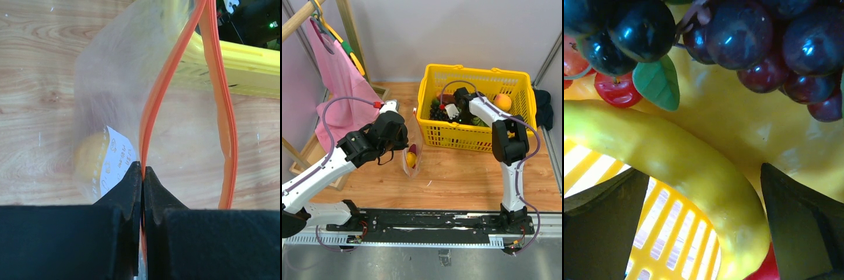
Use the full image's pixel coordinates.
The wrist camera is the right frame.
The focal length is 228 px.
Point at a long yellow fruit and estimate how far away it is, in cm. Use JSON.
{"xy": [675, 154], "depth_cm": 11.4}
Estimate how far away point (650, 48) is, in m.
0.065
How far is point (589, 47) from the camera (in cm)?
6.8
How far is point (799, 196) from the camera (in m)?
0.089
